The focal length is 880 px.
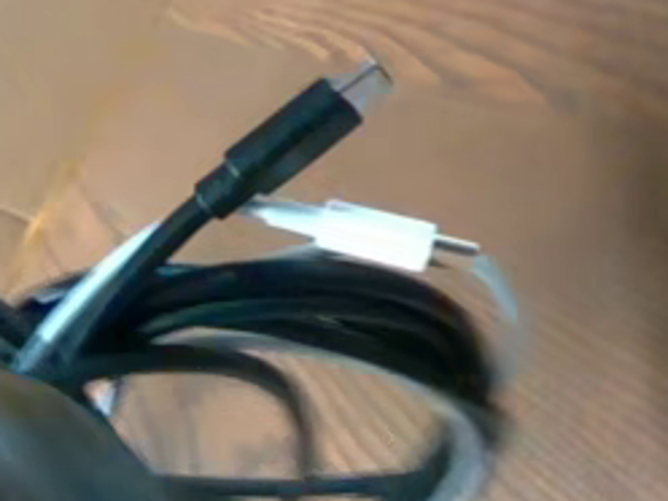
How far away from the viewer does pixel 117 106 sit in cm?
92.5

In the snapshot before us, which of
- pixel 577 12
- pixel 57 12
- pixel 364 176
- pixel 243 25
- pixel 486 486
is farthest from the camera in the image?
pixel 57 12

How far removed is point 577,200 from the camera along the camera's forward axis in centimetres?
32.7

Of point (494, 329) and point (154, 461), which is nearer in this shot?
point (494, 329)

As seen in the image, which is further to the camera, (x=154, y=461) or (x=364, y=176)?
(x=154, y=461)

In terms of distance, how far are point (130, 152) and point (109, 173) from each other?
0.133ft

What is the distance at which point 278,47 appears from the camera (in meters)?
0.634

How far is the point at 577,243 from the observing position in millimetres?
319

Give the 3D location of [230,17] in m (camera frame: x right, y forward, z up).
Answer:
(-0.088, 0.749, 0.201)

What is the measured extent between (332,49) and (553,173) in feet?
0.824

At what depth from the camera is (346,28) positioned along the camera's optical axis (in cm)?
55.3

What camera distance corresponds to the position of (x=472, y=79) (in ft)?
1.366

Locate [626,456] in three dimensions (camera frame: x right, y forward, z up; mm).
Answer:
(91, 270, -64)

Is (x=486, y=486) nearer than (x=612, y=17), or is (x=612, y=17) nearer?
(x=486, y=486)

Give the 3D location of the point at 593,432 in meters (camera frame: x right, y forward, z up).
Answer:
(0.085, 0.284, -0.059)

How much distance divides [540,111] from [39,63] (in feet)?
2.280

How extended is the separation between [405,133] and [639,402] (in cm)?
21.4

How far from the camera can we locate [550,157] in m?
0.349

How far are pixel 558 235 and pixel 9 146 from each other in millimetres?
745

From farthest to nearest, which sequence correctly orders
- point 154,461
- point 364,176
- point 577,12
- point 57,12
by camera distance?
point 57,12 → point 154,461 → point 364,176 → point 577,12

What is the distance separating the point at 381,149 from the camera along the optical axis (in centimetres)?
46.1

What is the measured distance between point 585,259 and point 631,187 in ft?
0.103

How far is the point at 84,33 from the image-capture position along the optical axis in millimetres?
933
